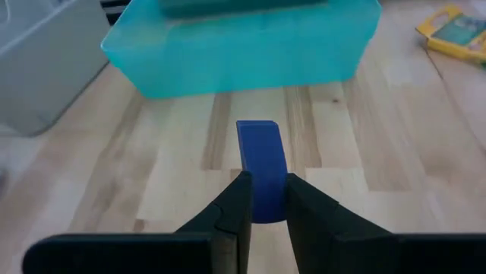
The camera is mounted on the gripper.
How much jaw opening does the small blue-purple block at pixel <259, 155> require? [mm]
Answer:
17 millimetres wide.
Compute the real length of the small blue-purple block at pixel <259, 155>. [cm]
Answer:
around 4.9 centimetres
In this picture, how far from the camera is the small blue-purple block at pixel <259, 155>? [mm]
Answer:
It's roughly 112 millimetres from the lens.
